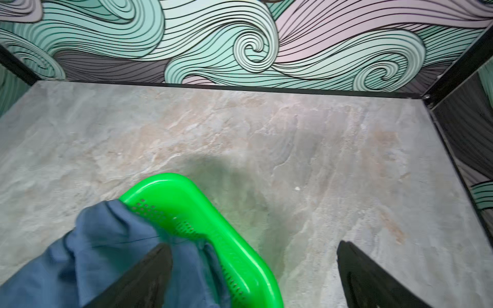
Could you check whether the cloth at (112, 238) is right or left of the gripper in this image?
left
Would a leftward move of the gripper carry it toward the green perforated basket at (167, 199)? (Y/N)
Y
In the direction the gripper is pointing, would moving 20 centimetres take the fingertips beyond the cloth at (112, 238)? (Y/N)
Y
